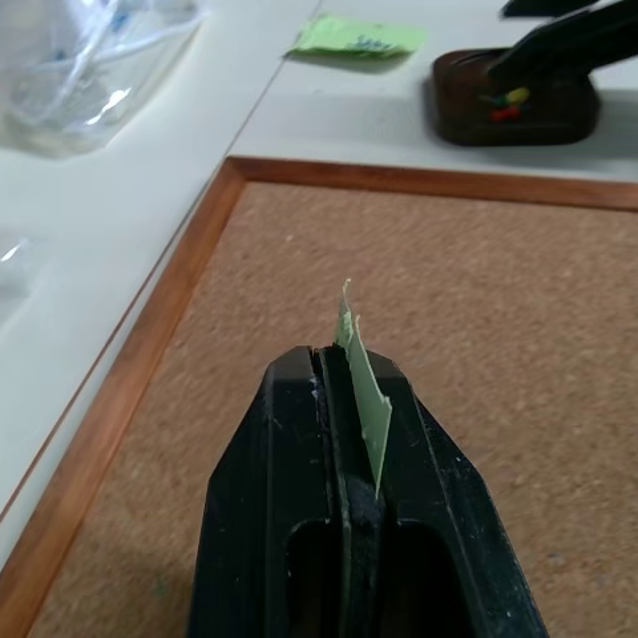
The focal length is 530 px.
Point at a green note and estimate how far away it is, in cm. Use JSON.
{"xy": [330, 33], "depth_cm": 37.3}
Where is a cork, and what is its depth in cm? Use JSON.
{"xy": [538, 324], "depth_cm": 20.5}
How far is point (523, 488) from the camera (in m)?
0.167
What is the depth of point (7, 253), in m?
0.283
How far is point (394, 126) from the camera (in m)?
0.306
